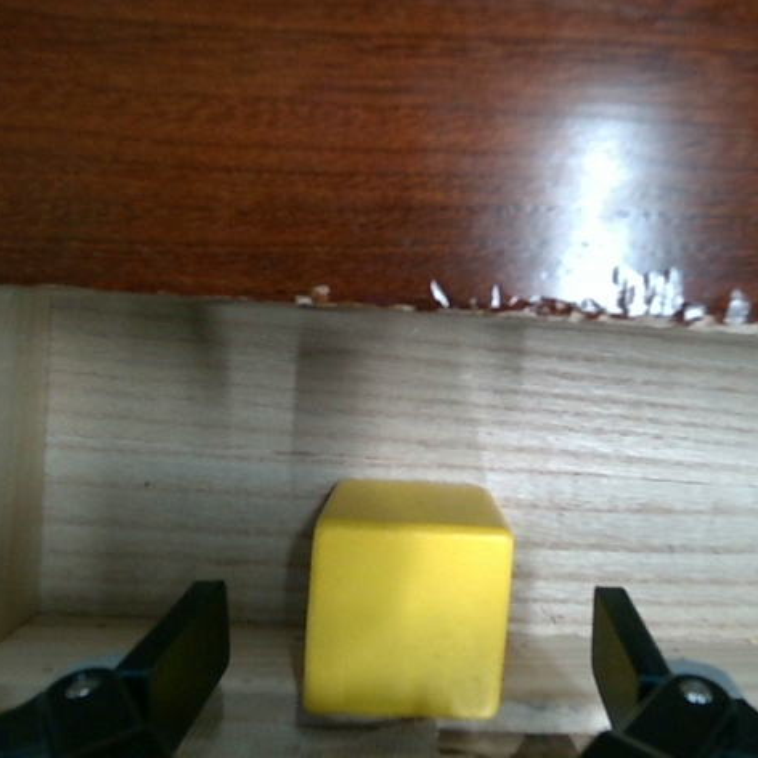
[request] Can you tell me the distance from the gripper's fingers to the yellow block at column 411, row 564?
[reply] 17 millimetres.
